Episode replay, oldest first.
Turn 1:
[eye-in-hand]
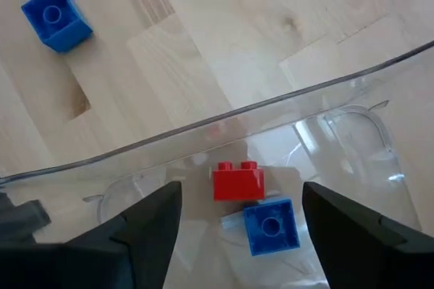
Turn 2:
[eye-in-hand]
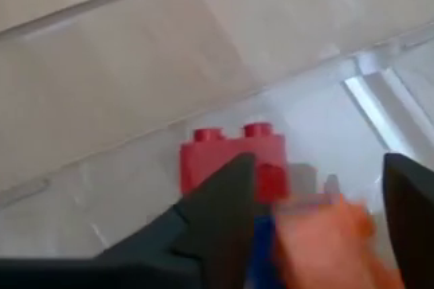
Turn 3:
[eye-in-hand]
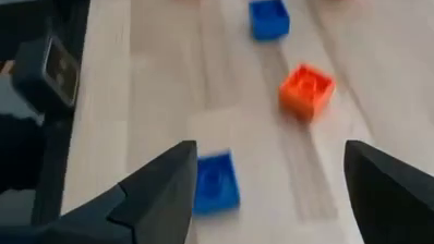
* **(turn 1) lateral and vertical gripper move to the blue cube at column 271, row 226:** right: 2.5 cm and down: 5.6 cm
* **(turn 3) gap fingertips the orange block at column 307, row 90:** 16.6 cm
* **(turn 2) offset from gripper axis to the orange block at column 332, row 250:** right: 0.3 cm and down: 2.0 cm
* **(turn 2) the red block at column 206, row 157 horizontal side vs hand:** left
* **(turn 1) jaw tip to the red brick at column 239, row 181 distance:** 5.8 cm
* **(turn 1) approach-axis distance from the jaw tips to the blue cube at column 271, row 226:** 4.8 cm
